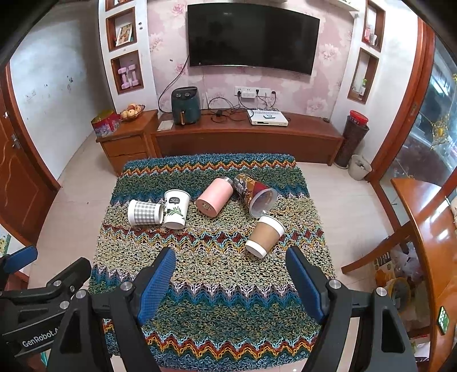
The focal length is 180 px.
- Consider two claims. First: the brown paper cup seen at (265, 235) is farther from the lens than the air fryer. Second: the air fryer is farther from the lens than the brown paper cup seen at (265, 235). Which one is correct, the first claim or the second claim?
= the second claim
- If x-coordinates increased from the right edge toward the left edge, would the white panda cup seen at (176, 209) have a higher x-coordinate than the brown paper cup seen at (265, 235)?
= yes
- After a pan to centre the grey checked cup seen at (144, 212) that goes twice as far as needed, on which side of centre does the grey checked cup seen at (144, 212) end up, left or right?
= right
- With depth measured from the camera, does `depth(the white panda cup seen at (176, 209)) > depth(the air fryer)` hold?
= no
